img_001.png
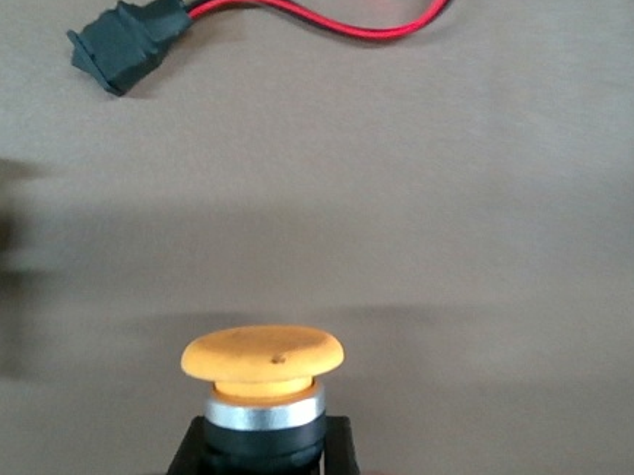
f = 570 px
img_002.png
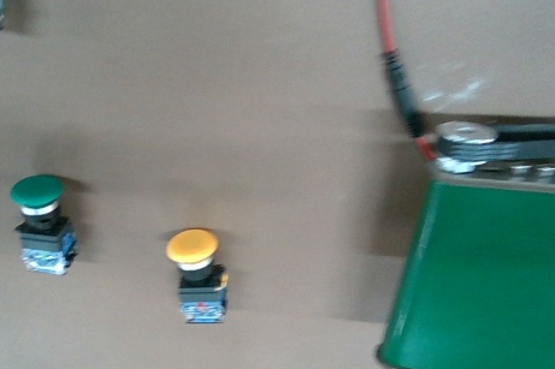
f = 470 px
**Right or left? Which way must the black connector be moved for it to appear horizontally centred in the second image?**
Left.

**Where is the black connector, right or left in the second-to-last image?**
Left.

